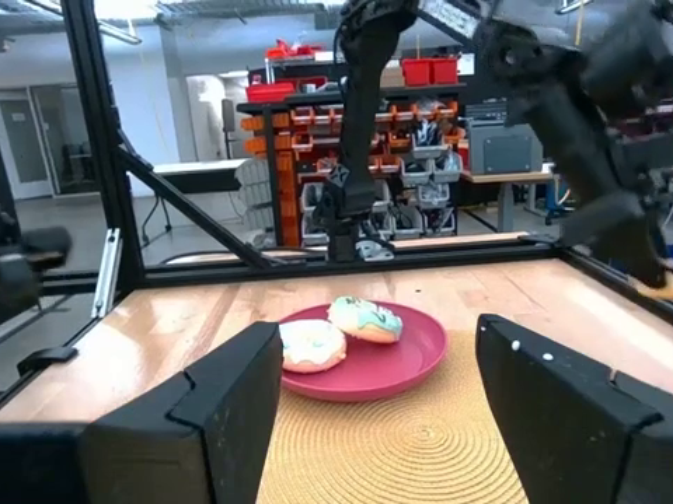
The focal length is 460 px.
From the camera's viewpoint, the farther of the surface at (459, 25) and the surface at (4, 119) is the surface at (4, 119).
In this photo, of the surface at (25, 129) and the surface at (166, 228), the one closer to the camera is the surface at (166, 228).
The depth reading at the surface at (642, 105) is 37 centimetres.
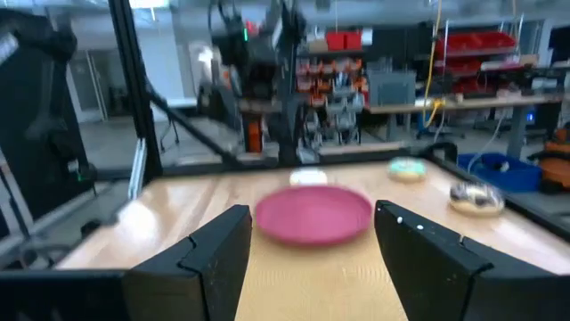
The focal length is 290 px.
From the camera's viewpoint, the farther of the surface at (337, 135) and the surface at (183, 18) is the surface at (183, 18).
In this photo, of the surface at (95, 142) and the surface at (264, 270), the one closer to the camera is the surface at (264, 270).
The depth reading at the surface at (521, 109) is 242 centimetres.
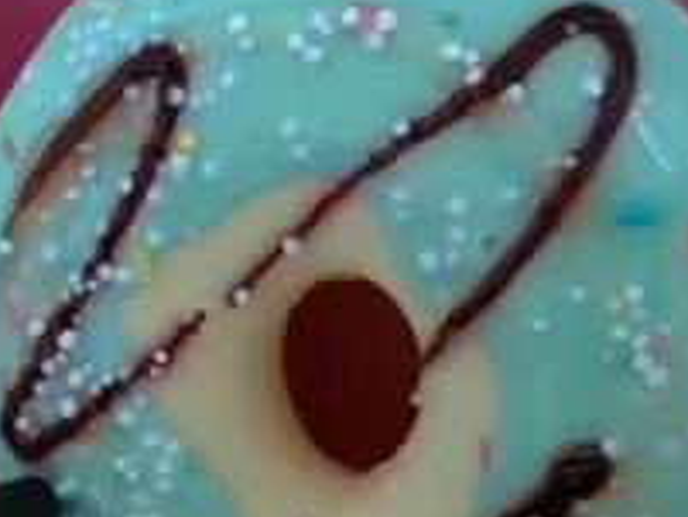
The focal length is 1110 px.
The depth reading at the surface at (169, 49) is 9 centimetres.
